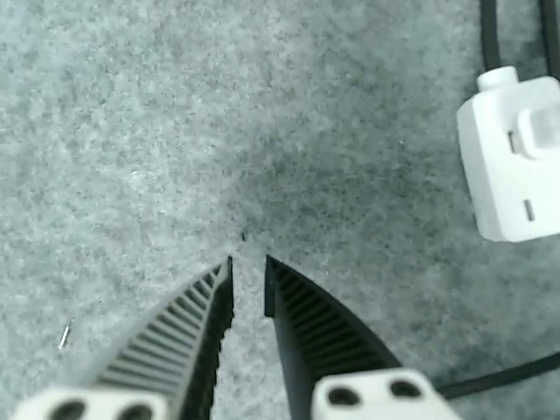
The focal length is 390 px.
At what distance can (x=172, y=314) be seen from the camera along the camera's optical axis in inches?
3.83

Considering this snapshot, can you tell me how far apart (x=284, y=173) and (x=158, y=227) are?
0.179ft

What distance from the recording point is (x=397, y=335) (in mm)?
150

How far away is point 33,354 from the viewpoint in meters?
0.166

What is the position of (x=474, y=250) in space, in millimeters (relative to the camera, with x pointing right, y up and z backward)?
(72, -15, -146)

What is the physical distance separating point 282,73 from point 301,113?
0.017m

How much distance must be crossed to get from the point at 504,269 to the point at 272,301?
0.297ft

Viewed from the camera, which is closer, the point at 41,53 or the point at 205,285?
the point at 205,285

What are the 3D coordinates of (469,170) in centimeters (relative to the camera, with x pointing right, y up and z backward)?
(6.8, 1.4, -14.1)

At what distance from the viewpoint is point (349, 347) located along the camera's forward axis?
0.283 ft

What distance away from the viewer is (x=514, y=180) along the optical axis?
4.96 inches

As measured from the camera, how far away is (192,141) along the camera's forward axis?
155mm

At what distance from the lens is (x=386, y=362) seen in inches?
3.19

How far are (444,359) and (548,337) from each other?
1.48 inches

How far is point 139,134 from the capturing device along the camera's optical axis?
15.6 centimetres

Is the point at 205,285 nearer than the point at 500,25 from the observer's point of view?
Yes

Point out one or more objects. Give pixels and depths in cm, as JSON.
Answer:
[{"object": "white block", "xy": [512, 166], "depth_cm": 12.6}]
